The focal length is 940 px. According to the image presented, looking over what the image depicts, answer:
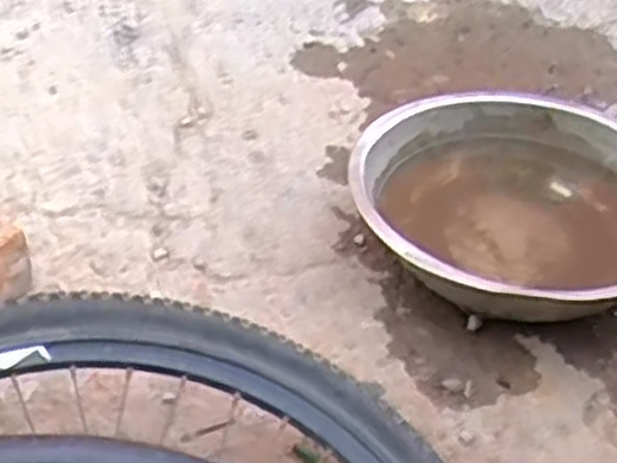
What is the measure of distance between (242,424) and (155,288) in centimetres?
23.2

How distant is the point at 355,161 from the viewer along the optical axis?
1074mm

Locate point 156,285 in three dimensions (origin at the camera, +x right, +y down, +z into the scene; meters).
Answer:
(-0.170, 0.061, 1.058)

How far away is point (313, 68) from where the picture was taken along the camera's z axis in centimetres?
140.3

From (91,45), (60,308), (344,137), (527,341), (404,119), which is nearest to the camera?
(60,308)

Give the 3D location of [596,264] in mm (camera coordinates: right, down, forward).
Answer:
(344, 40, 1116)

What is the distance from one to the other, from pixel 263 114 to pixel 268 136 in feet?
0.212

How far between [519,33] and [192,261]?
691 mm

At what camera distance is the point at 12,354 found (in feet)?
2.432

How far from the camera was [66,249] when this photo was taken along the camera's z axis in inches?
43.40

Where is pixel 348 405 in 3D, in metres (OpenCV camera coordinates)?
(0.034, 0.145, 0.782)

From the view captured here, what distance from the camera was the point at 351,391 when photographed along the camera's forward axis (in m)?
0.787

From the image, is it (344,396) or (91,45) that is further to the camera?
(91,45)

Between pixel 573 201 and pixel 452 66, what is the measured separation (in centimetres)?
37.3

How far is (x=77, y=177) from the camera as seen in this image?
3.996 feet

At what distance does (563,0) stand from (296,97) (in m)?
0.533

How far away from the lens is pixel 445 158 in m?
1.151

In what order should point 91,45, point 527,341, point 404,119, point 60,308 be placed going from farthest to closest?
point 91,45
point 404,119
point 527,341
point 60,308

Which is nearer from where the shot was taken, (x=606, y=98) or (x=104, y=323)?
(x=104, y=323)

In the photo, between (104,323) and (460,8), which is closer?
(104,323)

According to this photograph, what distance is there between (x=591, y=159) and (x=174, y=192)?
20.38 inches

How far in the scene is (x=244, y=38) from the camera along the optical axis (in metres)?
1.467

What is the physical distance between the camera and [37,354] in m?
0.748
